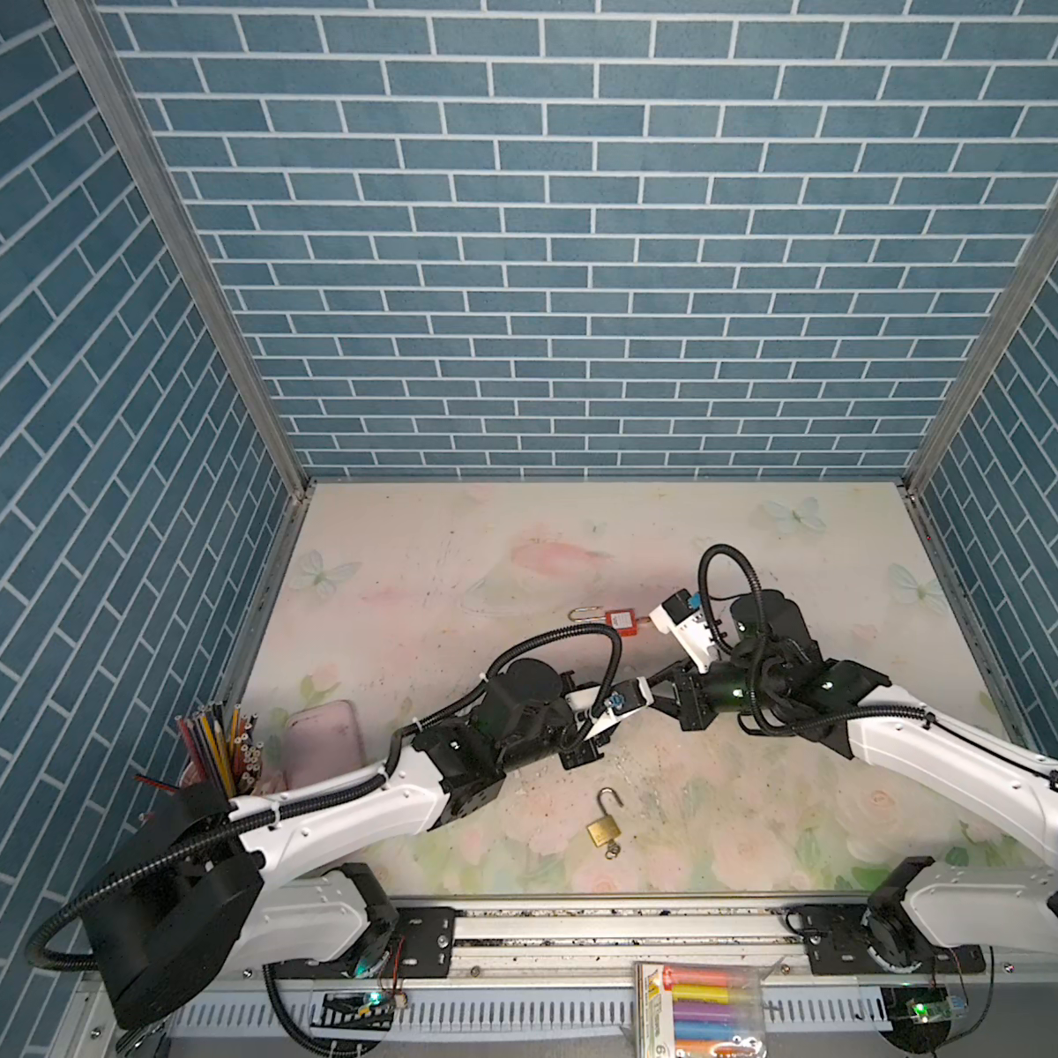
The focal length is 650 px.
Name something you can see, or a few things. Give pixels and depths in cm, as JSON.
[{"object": "large brass padlock", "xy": [605, 831], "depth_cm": 84.2}, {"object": "pink pencil cup", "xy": [219, 734], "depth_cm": 76.5}]
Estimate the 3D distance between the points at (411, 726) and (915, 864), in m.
0.542
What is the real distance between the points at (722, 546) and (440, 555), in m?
0.615
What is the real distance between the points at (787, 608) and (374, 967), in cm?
60.0
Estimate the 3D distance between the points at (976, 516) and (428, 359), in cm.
95.6
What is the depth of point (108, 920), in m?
0.426
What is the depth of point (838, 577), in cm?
110.4
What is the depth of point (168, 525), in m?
0.884
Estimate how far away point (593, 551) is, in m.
1.135
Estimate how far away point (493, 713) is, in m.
0.619
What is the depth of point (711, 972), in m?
0.723
